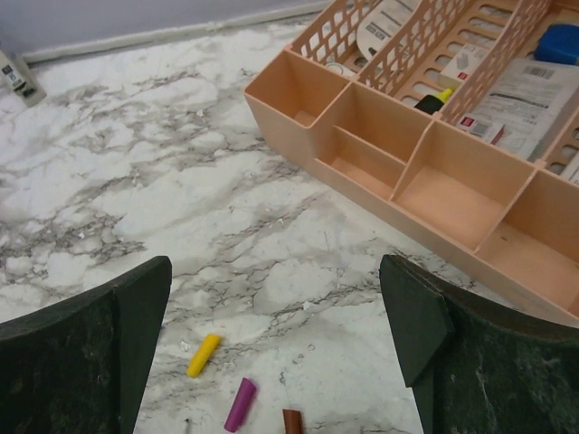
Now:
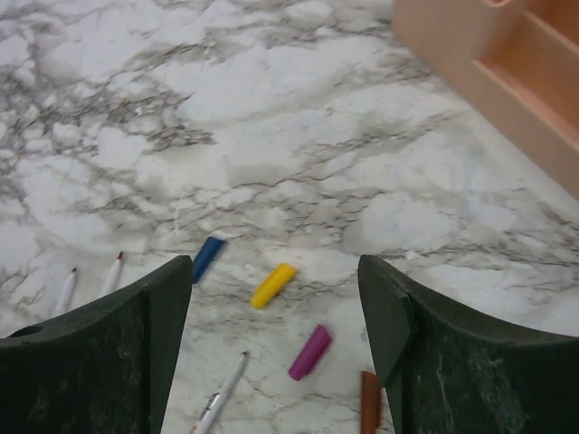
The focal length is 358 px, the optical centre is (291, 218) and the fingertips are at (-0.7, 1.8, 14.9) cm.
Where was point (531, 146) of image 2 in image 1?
[371, 208]
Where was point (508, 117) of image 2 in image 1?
[351, 191]
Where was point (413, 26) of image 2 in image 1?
[277, 141]
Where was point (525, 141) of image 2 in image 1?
[366, 205]
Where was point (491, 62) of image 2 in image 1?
[331, 157]
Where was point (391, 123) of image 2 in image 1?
[276, 209]
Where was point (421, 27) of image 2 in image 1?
[280, 141]
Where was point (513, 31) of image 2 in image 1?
[335, 136]
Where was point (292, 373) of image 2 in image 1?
[228, 427]
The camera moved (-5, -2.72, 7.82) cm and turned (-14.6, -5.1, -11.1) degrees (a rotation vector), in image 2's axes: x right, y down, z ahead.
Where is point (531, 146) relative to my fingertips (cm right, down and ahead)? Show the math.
In image 1: (371, 208)
Lens distortion: small
Without the rotation = (371, 208) rotated by (14.6, 5.1, 11.1) degrees = (418, 133)
Parallax in x = 418 − 531 = -113 px
Pixels from centre = 418 − 291 = 127 px
Depth = (focal length × move right − pixels from centre × move ahead) ÷ parallax = (358 × (-5) − 127 × 7.82) ÷ (-113) = (-1790 − 993.14) ÷ (-113) = -2783.14 ÷ (-113) = 24.6 cm
Right of the camera ≈ 16.8 cm
Down from the camera ≈ -5.0 cm
From the fingertips = (right, down, depth) − fingertips = (16.8, -5.0, 24.6) − (-0.7, 1.8, 14.9) = (17.5, -6.8, 9.7) cm
If I closed now, would that point be between the fingertips? no
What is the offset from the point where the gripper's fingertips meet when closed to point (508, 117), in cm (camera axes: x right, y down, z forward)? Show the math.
In image 1: (351, 191)
Lens distortion: small
Without the rotation = (351, 191) rotated by (14.6, 5.1, 11.1) degrees = (402, 111)
Parallax in x = 402 − 508 = -106 px
Pixels from centre = 402 − 291 = 111 px
Depth = (focal length × move right − pixels from centre × move ahead) ÷ parallax = (358 × (-5) − 111 × 7.82) ÷ (-106) = (-1790 − 868.02) ÷ (-106) = -2658.02 ÷ (-106) = 25.1 cm
Right of the camera ≈ 15.5 cm
Down from the camera ≈ -7.2 cm
From the fingertips = (right, down, depth) − fingertips = (15.5, -7.2, 25.1) − (-0.7, 1.8, 14.9) = (16.2, -9.0, 10.2) cm
If I closed now, would that point be between the fingertips? no
